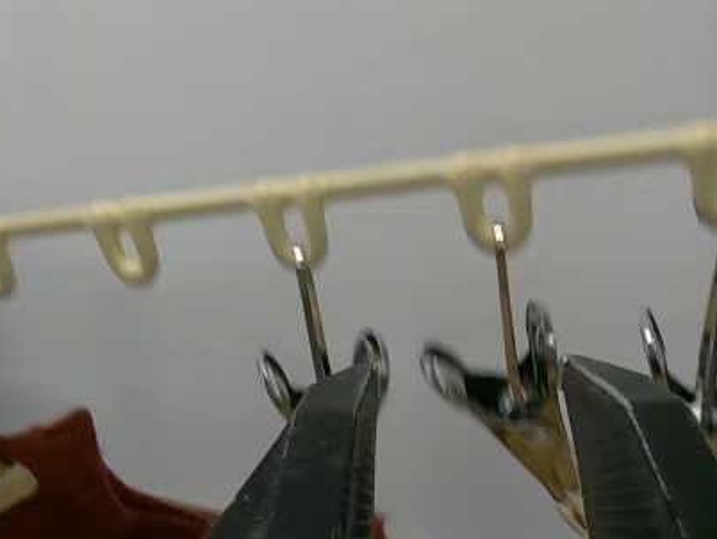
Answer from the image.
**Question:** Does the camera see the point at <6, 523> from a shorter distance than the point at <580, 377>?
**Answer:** no

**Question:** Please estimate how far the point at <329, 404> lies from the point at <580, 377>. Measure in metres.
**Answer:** approximately 0.035 meters

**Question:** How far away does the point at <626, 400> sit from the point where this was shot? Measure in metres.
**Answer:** approximately 0.079 meters

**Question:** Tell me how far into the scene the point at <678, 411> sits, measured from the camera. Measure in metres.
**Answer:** approximately 0.076 meters

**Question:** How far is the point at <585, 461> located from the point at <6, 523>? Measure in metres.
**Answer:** approximately 0.144 meters

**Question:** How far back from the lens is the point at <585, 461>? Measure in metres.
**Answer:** approximately 0.090 meters

